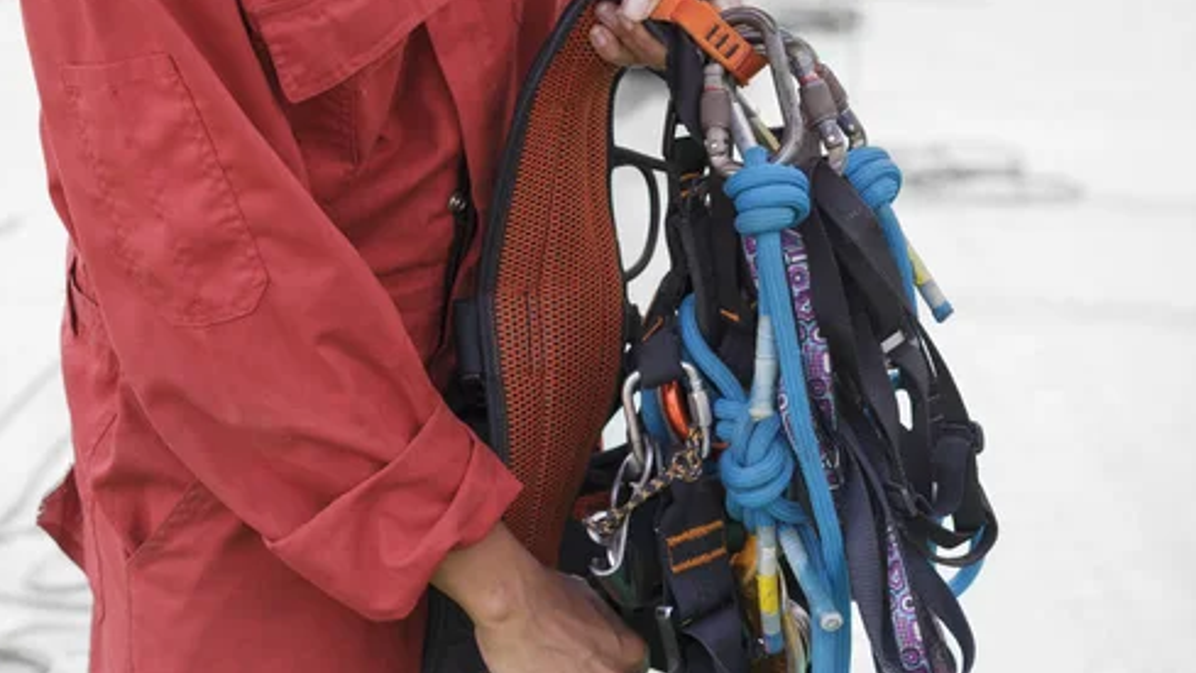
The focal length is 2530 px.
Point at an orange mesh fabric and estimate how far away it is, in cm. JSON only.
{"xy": [558, 290], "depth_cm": 148.9}
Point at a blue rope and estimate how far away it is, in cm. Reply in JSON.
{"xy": [778, 449], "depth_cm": 142.9}
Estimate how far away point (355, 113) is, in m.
1.371
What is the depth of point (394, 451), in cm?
137.5
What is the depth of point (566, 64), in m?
1.437
